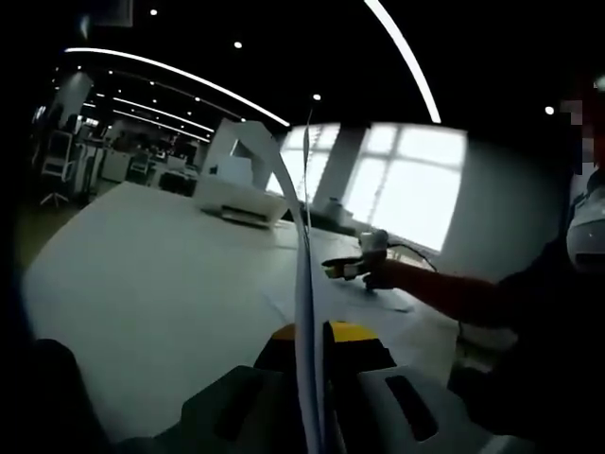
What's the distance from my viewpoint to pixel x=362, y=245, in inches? about 19.7 inches
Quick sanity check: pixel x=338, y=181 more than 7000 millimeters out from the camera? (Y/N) N
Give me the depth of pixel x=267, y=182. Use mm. about 4906 millimeters
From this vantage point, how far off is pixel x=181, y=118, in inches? about 166.2 inches
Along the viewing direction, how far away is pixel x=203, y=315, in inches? about 7.7 inches
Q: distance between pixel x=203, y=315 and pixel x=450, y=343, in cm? about 44.6 centimeters
